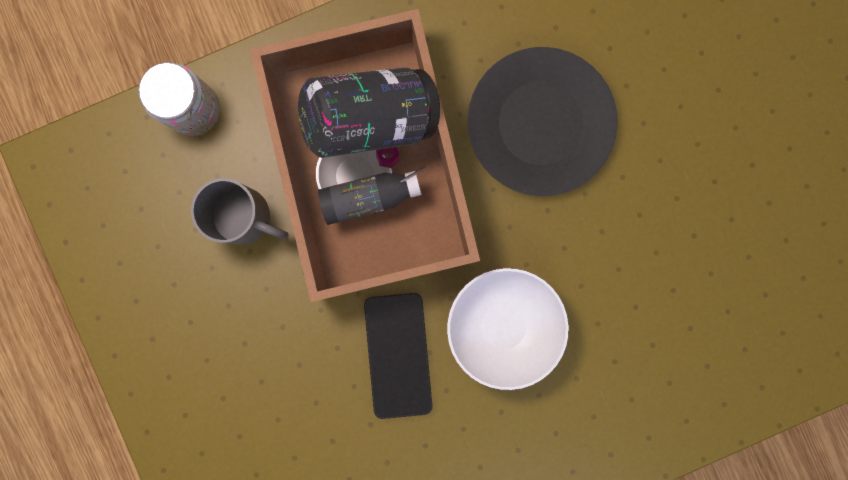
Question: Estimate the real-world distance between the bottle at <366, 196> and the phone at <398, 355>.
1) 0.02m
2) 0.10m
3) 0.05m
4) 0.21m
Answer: 4)

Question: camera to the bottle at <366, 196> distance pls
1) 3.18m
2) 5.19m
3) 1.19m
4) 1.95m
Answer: 3)

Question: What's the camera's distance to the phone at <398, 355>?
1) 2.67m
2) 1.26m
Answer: 2)

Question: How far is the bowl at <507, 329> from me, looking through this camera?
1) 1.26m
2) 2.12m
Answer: 1)

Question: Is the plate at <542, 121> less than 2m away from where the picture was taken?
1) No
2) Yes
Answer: 2)

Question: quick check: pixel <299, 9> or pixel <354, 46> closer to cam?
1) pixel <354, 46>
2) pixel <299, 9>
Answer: 1)

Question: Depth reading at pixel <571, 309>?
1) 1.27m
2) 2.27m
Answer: 1)

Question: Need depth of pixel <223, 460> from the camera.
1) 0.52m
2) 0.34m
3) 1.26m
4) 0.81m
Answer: 3)

